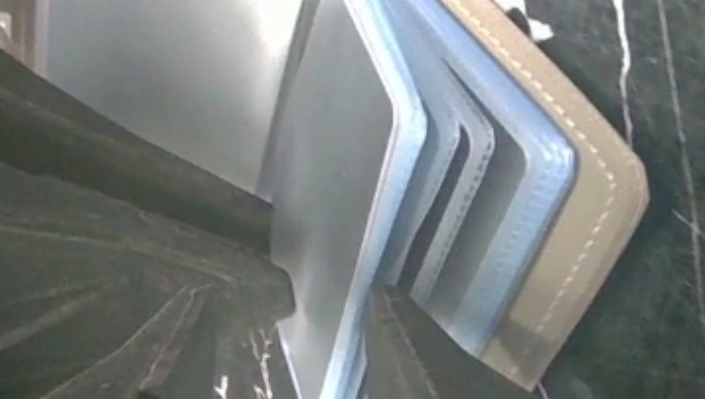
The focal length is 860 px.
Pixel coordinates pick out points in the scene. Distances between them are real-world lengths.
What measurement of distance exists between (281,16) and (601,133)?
0.077 meters

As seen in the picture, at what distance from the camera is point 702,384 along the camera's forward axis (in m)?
0.130

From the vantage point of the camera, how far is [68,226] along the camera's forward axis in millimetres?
147

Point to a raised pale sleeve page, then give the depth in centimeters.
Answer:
(340, 204), 15.6 centimeters

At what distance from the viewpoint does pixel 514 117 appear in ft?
0.436

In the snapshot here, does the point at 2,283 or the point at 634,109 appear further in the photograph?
the point at 2,283

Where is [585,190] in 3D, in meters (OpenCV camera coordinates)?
(0.035, -0.001, 0.133)

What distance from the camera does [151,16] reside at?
0.667 ft

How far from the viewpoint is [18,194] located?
143 mm

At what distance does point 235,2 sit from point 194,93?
2.6cm

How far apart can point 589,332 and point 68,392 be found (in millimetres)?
88

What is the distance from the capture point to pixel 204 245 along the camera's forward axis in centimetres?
16.8

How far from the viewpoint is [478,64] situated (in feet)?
0.463

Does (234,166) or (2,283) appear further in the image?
(234,166)

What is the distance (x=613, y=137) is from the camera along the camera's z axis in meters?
0.131

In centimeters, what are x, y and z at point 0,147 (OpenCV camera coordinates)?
(-7.0, -1.0, 16.5)

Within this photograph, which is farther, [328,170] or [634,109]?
[328,170]

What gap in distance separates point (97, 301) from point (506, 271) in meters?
0.078
